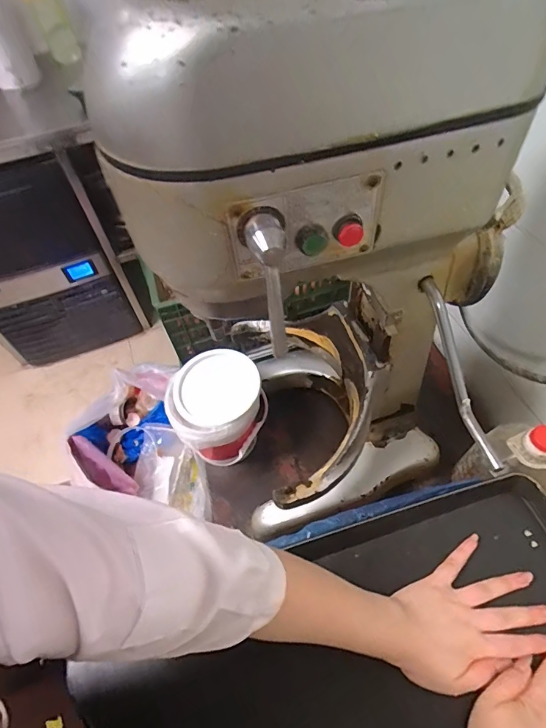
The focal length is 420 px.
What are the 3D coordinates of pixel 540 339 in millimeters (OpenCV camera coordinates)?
(494, -46, 769)

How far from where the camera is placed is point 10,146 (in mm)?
1078

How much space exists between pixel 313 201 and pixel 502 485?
0.412m

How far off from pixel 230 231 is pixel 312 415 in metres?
0.712

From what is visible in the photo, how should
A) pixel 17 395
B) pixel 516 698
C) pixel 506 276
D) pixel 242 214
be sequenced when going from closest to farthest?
pixel 242 214
pixel 516 698
pixel 506 276
pixel 17 395

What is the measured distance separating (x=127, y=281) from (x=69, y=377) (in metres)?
0.438

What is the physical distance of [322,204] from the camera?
36.5 centimetres

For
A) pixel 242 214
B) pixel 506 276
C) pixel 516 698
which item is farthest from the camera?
pixel 506 276

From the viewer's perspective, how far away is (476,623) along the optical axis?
0.432 meters

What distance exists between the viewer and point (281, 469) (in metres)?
0.945

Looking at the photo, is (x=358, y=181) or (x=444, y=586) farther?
(x=444, y=586)

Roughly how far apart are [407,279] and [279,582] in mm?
394

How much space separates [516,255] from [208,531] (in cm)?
73.3

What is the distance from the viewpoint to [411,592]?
1.486 feet

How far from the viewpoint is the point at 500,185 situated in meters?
0.413

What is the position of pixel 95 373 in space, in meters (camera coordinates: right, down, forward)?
(-0.685, 0.037, 1.609)

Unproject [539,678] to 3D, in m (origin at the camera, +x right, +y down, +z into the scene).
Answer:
(0.262, 0.309, 0.409)

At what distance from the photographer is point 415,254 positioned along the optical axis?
50.6 cm

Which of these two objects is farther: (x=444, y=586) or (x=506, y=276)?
(x=506, y=276)

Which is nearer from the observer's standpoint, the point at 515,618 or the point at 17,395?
the point at 515,618

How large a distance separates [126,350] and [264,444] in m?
0.928

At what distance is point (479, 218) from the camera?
0.434 metres

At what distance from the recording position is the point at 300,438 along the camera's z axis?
1.019 metres
